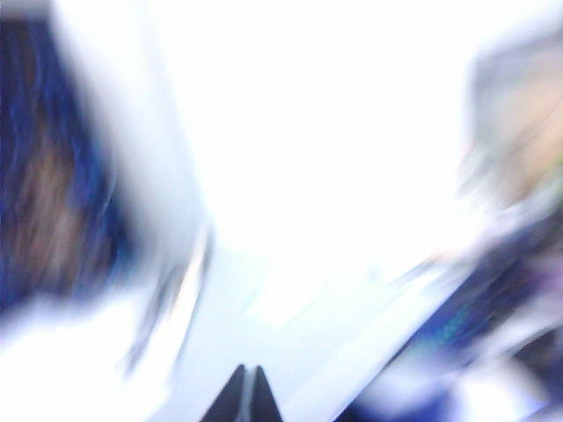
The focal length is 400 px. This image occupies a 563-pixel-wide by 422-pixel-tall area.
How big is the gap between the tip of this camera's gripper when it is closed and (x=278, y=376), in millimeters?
208

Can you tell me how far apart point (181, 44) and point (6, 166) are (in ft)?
0.942

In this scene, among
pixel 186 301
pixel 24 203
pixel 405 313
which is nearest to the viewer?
pixel 405 313

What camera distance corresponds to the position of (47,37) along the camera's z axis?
1.810 ft

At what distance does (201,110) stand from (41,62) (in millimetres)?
222

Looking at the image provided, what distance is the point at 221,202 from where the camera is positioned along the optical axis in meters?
0.627

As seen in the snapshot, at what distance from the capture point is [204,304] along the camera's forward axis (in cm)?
39.5

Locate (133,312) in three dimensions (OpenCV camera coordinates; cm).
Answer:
(-16.2, 10.4, 41.6)

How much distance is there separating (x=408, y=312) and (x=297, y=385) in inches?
4.13

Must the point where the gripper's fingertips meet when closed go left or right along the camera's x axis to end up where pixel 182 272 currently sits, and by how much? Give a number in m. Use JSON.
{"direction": "left", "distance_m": 0.107}

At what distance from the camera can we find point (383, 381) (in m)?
0.273

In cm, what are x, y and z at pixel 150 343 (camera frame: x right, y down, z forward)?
(-11.7, 11.1, 34.0)

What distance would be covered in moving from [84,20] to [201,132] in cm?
25.5

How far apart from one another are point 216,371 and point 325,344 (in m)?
0.086

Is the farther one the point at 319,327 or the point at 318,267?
the point at 318,267

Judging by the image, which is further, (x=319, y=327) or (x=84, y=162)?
(x=84, y=162)

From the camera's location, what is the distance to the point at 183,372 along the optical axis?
0.314 meters

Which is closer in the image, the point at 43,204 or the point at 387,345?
the point at 387,345

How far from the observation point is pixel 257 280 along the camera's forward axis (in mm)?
415

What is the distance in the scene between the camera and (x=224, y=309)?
1.246ft

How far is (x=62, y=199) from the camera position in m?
0.563

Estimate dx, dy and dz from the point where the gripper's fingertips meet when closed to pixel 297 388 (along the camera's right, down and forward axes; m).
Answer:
(0.015, 0.082, 0.179)

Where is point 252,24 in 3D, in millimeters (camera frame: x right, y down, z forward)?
(-52, -272, 580)

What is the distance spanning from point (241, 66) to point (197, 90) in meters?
0.074

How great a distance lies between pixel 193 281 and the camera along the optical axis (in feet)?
1.364

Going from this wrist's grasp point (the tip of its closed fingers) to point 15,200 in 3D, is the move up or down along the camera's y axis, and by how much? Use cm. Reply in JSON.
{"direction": "up", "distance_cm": 5.4}

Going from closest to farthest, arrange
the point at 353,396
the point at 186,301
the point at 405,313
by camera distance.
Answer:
the point at 353,396, the point at 405,313, the point at 186,301
